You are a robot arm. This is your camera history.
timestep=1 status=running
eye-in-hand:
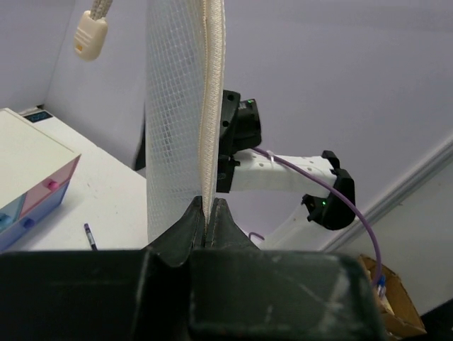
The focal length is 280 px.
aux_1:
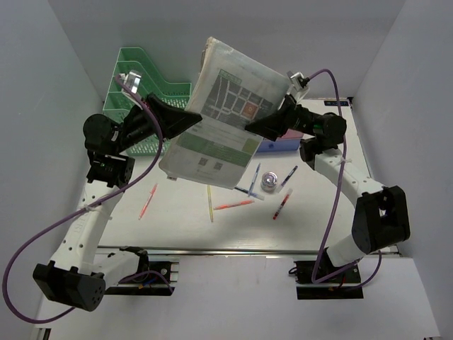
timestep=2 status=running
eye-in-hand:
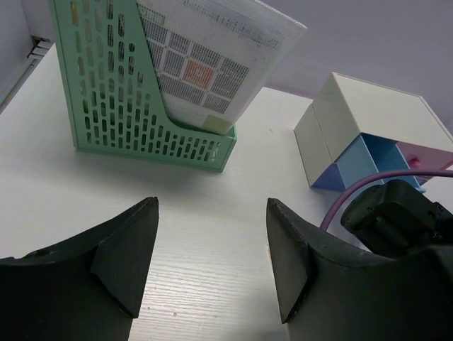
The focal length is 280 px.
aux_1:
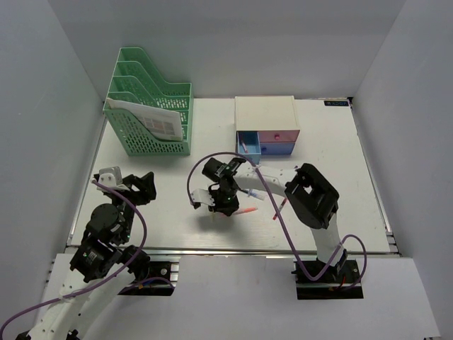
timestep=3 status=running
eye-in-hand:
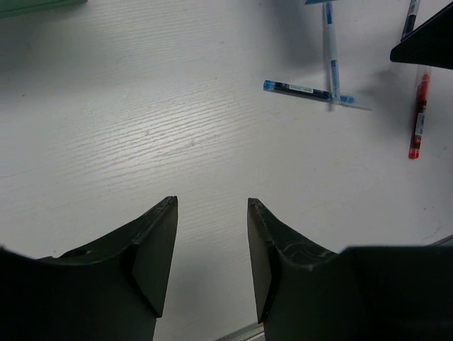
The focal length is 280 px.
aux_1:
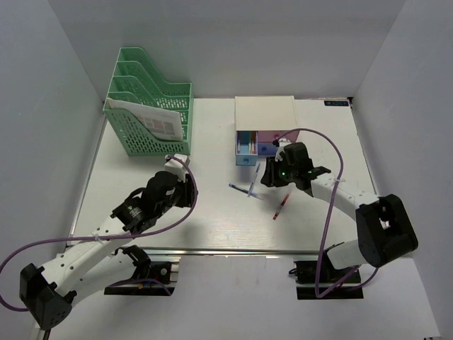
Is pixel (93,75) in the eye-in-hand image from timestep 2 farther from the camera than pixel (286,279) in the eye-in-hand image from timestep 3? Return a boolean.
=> true
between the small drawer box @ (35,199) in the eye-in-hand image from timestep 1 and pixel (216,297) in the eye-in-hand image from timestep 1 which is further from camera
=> the small drawer box @ (35,199) in the eye-in-hand image from timestep 1
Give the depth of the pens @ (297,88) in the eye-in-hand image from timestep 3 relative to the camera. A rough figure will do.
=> roughly 320 mm
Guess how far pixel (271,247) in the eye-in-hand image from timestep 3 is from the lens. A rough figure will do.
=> roughly 82 mm
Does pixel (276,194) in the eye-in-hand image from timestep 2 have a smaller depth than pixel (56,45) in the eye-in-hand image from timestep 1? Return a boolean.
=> true
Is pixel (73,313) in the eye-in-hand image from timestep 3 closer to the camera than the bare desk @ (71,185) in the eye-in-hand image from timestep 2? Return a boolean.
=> true
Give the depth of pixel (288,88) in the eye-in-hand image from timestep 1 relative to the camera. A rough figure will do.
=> roughly 734 mm
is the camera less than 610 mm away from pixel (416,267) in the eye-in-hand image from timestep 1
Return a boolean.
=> false
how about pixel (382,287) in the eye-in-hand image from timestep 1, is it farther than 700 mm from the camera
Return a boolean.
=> true
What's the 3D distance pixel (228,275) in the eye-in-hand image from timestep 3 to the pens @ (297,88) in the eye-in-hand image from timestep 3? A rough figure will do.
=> roughly 223 mm
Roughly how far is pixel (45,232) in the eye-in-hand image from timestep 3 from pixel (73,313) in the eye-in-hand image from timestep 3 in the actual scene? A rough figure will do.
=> roughly 253 mm
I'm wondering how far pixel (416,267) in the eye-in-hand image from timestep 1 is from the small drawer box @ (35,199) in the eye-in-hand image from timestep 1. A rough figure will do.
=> roughly 1124 mm
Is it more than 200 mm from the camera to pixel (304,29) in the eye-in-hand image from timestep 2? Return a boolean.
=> true
